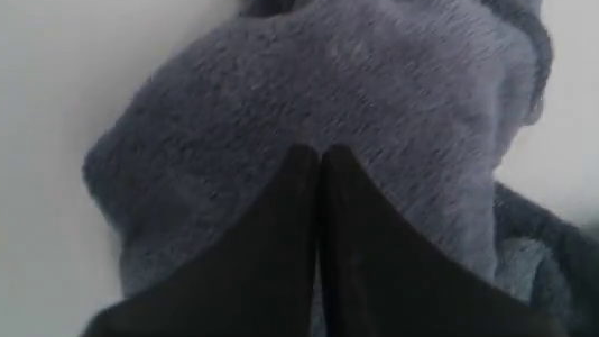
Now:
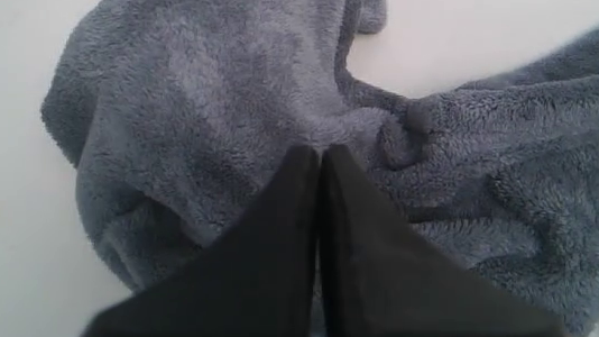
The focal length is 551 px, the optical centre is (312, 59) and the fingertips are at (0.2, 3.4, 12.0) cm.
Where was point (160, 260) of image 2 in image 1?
out of view
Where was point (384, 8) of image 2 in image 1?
[544, 100]
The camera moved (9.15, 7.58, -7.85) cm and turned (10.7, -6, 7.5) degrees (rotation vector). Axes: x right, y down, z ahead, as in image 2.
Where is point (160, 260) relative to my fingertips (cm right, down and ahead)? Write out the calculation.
Match in image 1: out of view, so can't triangulate
Estimated depth: about 26.3 cm
Right of the camera: about -7.1 cm
Down from the camera: about 9.5 cm
Offset = (right, down, depth) - fingertips = (-7.1, 9.5, 26.3) - (0.2, 3.4, 12.0) = (-7.3, 6.1, 14.3) cm
Between the fingers? no
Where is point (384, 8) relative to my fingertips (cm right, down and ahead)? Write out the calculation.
Match in image 1: (544, 100)
Lens distortion: small
With the camera's turn undone = (544, 100) rotated by (-10.7, 6, -7.5) degrees = (634, 173)
Shift in x = 634 - 384 = 250 px
Pixels from centre = 634 - 312 = 322 px
Depth = (focal length * move right - pixels from centre * move ahead) / shift = (551 * 9.15 - 322 * (-7.85)) / 250 = (5041.65 - (-2527.7)) / 250 = 7569.35 / 250 = 30.3 cm
Right of the camera = (x - centre x) * depth / focal length = (384 - 312) * 30.3 / 551 = 4.0 cm
Down from the camera = (y - centre y) * depth / focal length = (8 - 59) * 30.3 / 551 = -2.8 cm
Offset = (right, down, depth) - fingertips = (4.0, -2.8, 30.3) - (0.2, 3.4, 12.0) = (3.8, -6.2, 18.3) cm
Between the fingers? no
